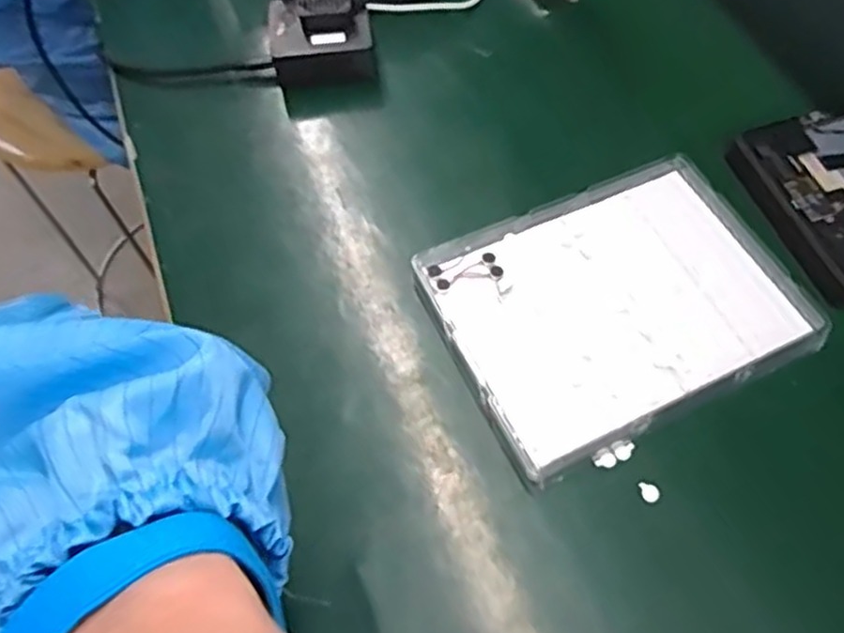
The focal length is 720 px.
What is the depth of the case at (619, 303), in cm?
45.8
